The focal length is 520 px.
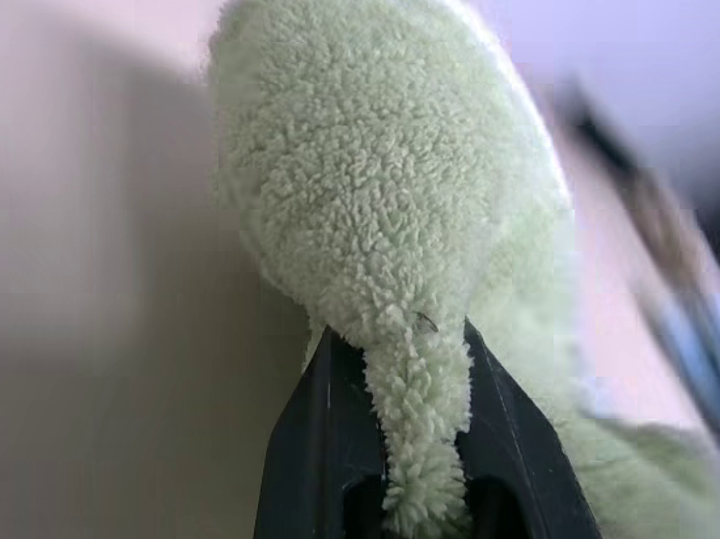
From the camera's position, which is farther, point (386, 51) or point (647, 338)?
point (647, 338)

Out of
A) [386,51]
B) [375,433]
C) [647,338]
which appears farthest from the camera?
[647,338]

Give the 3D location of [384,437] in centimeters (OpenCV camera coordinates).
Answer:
(0.3, 2.0, 6.1)

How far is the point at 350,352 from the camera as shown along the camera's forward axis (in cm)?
6.8

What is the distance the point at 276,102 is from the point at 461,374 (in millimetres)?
51

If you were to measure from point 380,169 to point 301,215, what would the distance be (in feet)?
0.04

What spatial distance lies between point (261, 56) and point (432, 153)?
3.4 centimetres

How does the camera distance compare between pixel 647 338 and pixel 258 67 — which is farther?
pixel 647 338

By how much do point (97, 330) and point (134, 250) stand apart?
0.03 m

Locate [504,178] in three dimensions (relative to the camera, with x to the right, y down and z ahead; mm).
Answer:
(25, -16, 90)

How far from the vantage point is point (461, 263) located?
73 millimetres

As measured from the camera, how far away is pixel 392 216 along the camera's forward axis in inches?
2.88

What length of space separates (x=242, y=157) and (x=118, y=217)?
0.08 meters

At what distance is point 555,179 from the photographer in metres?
0.13

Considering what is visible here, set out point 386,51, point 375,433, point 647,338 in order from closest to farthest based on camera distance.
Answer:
point 375,433 → point 386,51 → point 647,338

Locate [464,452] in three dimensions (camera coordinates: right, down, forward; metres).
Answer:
(0.012, 0.022, 0.061)

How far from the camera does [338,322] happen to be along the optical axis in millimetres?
70

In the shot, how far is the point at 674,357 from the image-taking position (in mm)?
447

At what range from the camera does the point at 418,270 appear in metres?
0.07

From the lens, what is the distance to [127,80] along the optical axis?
0.600ft

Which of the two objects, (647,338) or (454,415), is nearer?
(454,415)

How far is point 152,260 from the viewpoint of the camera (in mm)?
142
